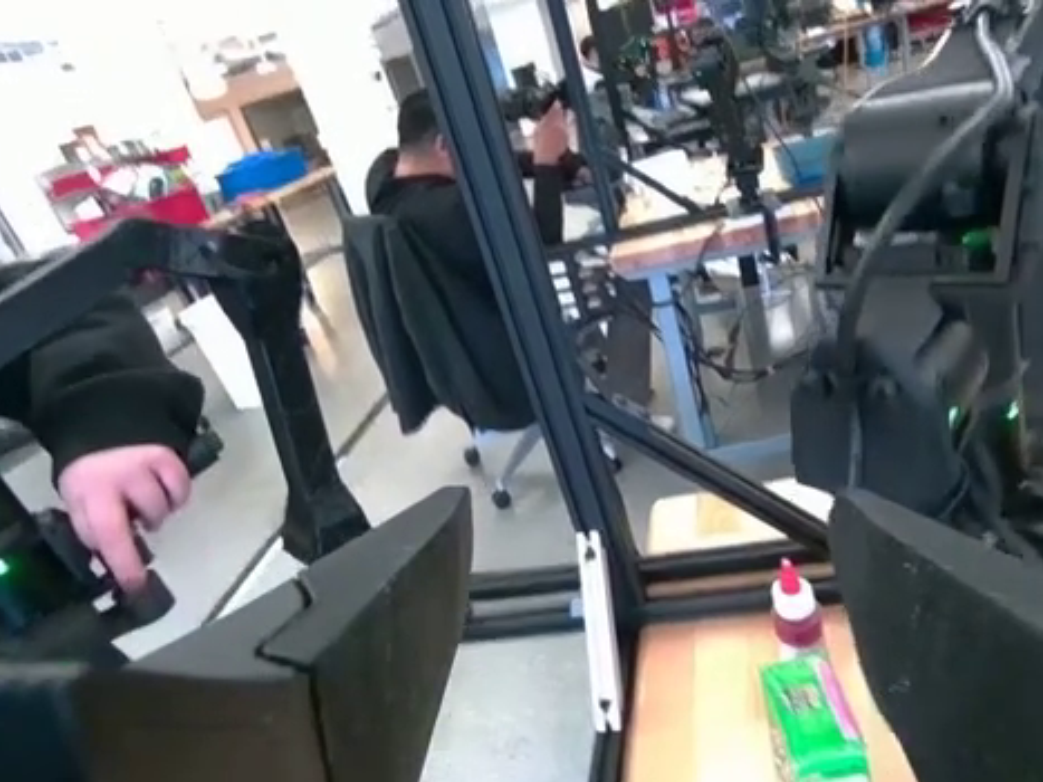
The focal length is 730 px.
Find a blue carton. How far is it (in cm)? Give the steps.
Pixel: (264, 170)
Endpoints: (220, 184), (304, 160)
Size in pixels = √((304 − 220)² + (184 − 160)²) = 87 px
True size ≈ 54.9 cm
Distance from the camera = focal length × true size ÷ size in pixels = 730 × 54.9 ÷ 87 = 460.7 cm
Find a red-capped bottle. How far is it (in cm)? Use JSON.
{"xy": [796, 602], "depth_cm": 50.1}
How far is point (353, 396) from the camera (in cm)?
383.1
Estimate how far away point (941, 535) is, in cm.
8.8
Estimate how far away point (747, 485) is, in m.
0.579
